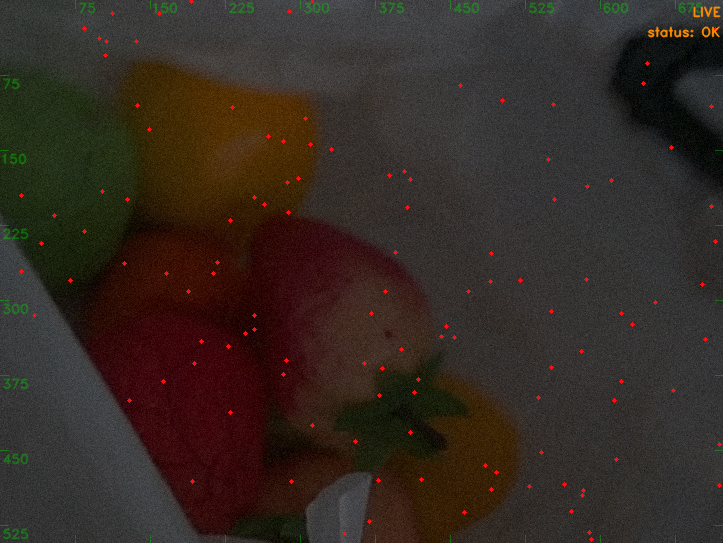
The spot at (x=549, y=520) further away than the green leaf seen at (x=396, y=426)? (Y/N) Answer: Y.
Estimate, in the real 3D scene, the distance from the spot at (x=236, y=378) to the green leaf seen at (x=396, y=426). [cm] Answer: 4.4 cm.
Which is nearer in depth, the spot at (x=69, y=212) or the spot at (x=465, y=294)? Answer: The spot at (x=69, y=212).
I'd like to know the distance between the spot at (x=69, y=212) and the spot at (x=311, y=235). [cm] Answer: 6.9 cm.
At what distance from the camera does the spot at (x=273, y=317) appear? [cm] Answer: 20.3 cm.
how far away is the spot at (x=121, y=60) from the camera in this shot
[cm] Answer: 24.8 cm.
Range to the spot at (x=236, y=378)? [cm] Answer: 19.6 cm.
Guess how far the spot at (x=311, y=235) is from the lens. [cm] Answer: 21.6 cm.
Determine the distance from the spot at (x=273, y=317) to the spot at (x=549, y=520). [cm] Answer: 17.4 cm.
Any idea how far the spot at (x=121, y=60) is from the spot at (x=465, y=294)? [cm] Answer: 16.6 cm.
